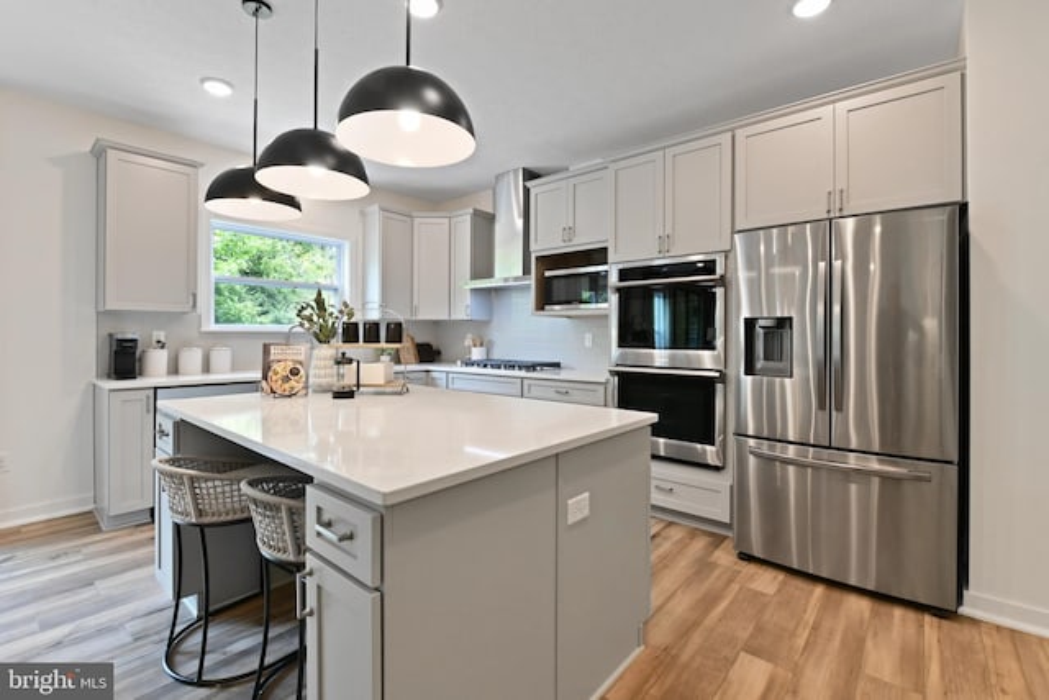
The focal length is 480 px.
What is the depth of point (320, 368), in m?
2.504
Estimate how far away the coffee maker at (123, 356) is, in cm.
330.9
